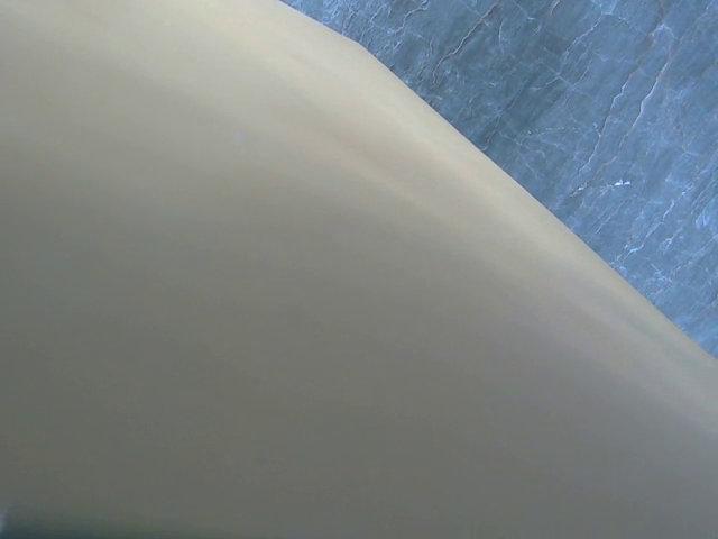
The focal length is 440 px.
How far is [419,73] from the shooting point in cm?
26.0

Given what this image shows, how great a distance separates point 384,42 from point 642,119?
18.9cm

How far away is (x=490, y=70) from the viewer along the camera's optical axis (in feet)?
0.88

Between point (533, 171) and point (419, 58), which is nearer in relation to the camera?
point (419, 58)

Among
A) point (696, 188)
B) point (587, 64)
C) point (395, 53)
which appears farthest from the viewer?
point (696, 188)

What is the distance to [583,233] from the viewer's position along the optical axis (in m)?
0.33

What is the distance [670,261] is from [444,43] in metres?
0.26

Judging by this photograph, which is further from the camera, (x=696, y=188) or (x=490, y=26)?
(x=696, y=188)

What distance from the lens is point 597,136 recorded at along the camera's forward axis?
0.30 meters

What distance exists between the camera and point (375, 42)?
249 mm

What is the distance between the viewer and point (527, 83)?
274mm

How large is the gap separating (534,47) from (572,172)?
0.296 feet

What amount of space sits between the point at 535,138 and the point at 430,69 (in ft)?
0.29

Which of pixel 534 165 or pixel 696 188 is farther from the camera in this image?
pixel 696 188

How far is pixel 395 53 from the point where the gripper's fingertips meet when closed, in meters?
0.18

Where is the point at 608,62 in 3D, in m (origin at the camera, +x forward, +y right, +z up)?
(0.277, 0.161, 0.133)

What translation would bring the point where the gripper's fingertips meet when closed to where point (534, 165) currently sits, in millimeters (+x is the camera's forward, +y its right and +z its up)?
(151, 124, 93)

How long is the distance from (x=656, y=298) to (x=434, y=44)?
0.955 ft

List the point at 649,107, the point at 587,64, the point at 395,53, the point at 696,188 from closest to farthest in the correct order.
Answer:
the point at 395,53, the point at 587,64, the point at 649,107, the point at 696,188

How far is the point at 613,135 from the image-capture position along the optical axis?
0.985ft

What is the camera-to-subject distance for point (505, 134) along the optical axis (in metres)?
0.29

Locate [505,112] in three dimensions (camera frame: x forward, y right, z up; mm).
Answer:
(280, 95, 101)

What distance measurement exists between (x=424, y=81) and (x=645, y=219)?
0.21m

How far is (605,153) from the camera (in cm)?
30.5

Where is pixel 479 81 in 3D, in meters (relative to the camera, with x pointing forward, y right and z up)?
(0.269, 0.076, 0.116)
